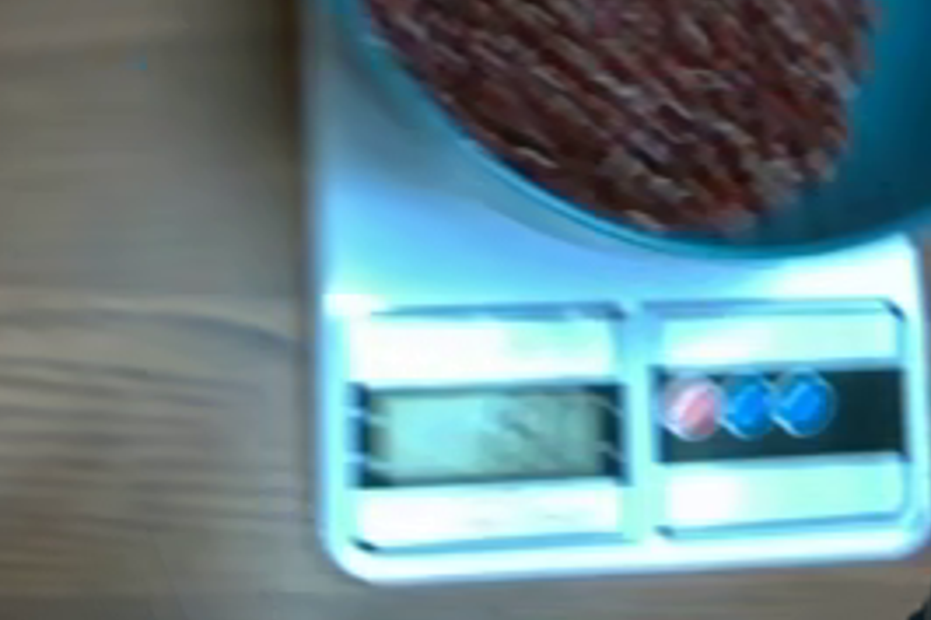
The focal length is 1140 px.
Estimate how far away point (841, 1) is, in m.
0.28
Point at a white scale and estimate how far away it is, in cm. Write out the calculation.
Location: (617, 408)
Edges: (312, 304), (921, 287)
Size in the image = sqrt((921 - 312)**2 + (304 - 287)**2) = 609 px
Actual size ~ 15.5 cm
Distance from the camera = focal length * actual size / size in the image = 1140 * 15.5 / 609 = 29.0 cm
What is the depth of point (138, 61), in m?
0.30
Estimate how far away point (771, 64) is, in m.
0.26
